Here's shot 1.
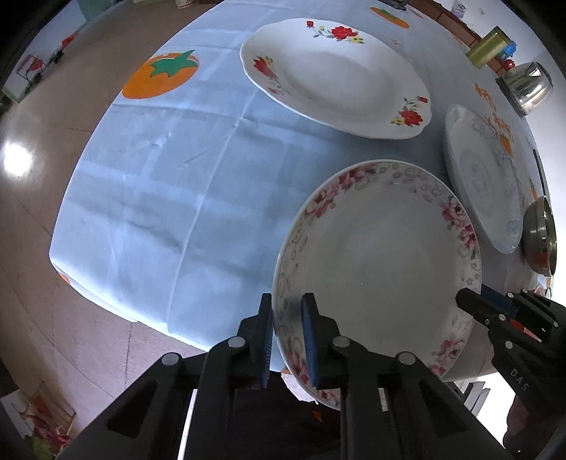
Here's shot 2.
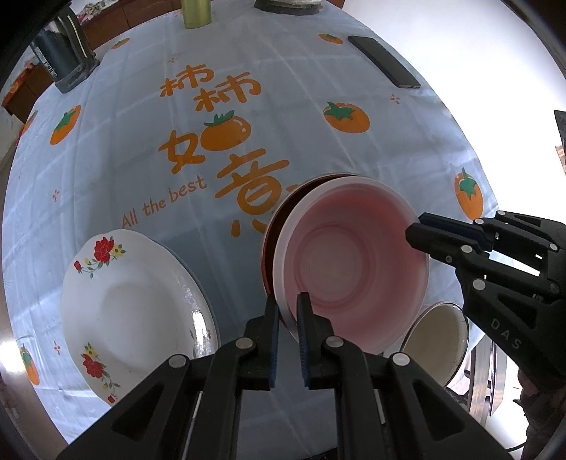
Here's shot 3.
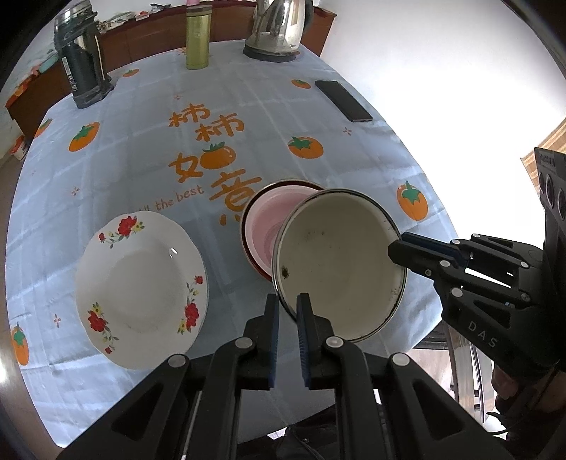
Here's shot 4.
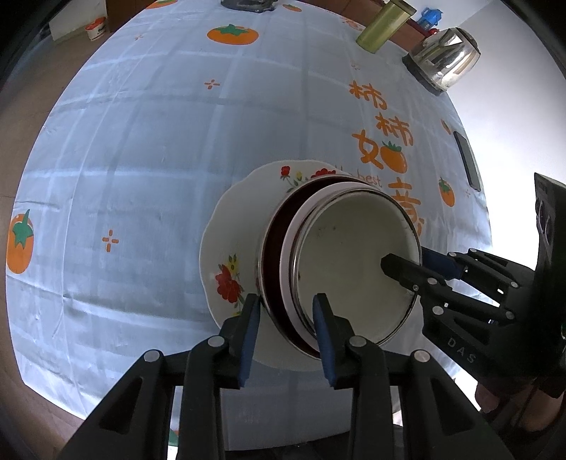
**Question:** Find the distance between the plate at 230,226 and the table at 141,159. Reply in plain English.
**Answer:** 13.3 centimeters

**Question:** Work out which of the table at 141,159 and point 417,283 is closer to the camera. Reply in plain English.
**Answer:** Point 417,283, by the look of it.

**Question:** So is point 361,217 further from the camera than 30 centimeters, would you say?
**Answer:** No

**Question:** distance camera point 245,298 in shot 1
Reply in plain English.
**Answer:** About 13.7 centimeters from the camera.

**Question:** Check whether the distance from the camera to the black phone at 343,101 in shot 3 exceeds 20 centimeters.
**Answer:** Yes

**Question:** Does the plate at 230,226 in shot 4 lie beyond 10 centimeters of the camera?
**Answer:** Yes

